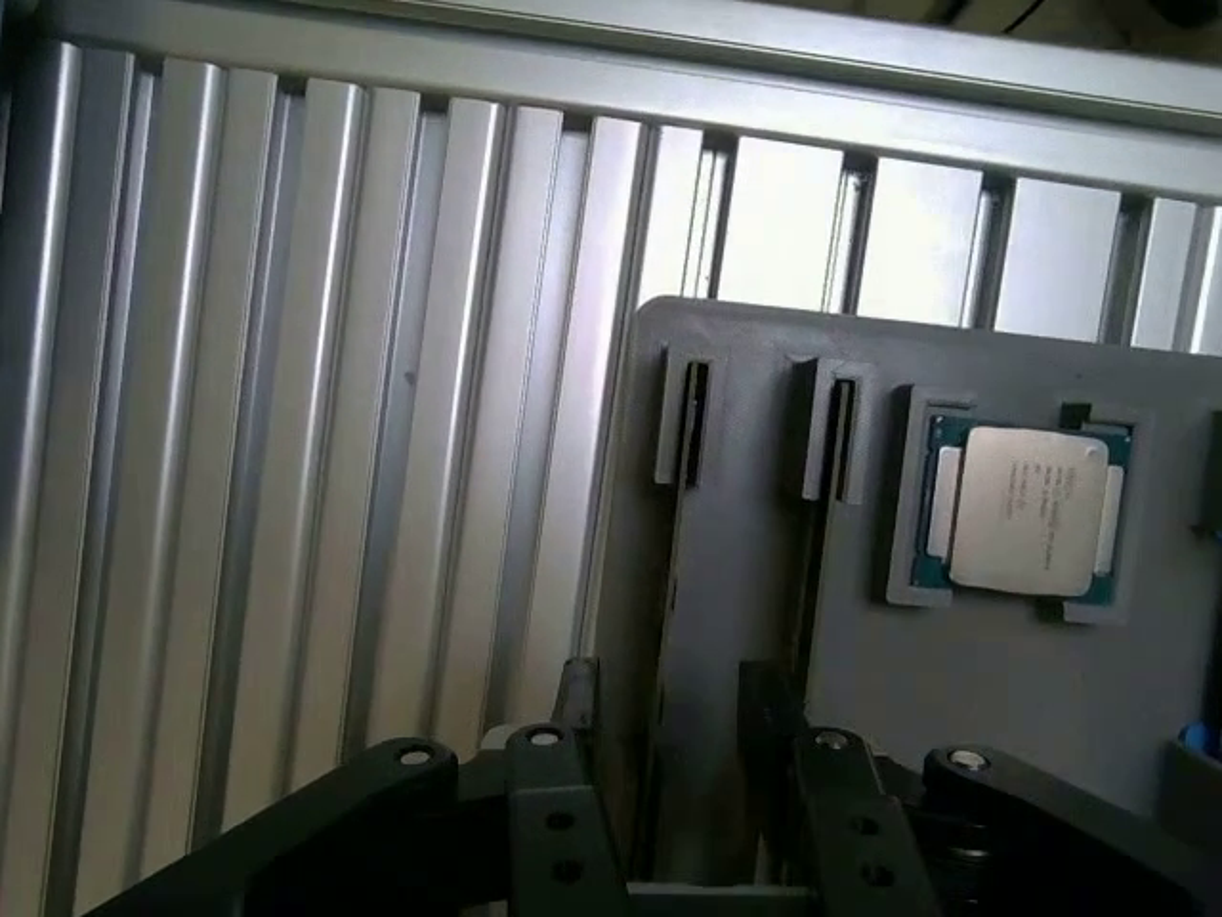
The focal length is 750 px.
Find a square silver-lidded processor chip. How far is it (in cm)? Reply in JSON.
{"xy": [1033, 486], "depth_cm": 19.2}
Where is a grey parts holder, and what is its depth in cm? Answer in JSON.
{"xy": [760, 539], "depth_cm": 20.6}
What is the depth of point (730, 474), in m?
0.206
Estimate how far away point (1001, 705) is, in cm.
20.7
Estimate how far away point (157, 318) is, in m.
0.212
